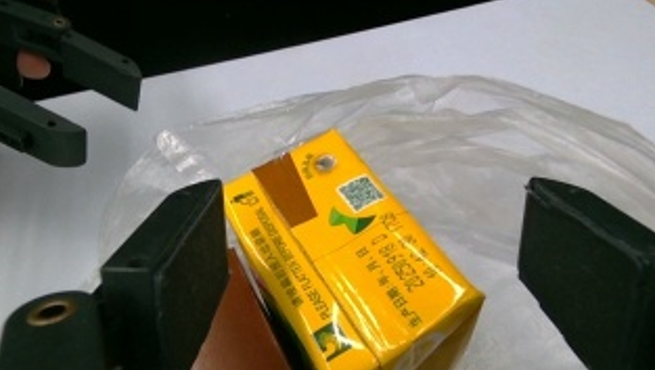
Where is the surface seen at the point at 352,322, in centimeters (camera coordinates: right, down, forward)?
(0.5, 3.0, 9.9)

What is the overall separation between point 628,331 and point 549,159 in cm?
10.9

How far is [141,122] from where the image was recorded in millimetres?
311

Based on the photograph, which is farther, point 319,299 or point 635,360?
point 319,299

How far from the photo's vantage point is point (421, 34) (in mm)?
349

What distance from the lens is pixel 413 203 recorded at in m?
0.222

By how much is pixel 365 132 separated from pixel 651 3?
34.9 centimetres

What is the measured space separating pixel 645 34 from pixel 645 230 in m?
0.332

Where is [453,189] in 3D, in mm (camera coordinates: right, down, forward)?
(57, 2, 207)

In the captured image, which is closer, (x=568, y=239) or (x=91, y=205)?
(x=568, y=239)

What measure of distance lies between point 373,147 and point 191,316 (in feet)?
0.419

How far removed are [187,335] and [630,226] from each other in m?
0.074

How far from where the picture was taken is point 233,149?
198 mm

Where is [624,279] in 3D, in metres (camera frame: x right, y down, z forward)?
(0.044, 0.014, 0.066)

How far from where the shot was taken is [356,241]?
4.34 inches

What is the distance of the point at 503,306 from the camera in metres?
0.205

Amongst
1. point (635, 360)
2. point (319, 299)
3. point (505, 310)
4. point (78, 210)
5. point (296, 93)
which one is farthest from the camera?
point (296, 93)

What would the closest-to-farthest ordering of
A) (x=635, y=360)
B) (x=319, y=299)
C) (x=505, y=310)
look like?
(x=635, y=360), (x=319, y=299), (x=505, y=310)

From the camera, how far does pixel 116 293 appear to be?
0.212ft

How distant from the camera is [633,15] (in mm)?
339

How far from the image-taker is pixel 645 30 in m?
0.327

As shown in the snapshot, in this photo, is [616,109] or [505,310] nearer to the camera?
[505,310]

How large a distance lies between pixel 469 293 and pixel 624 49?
1.001ft
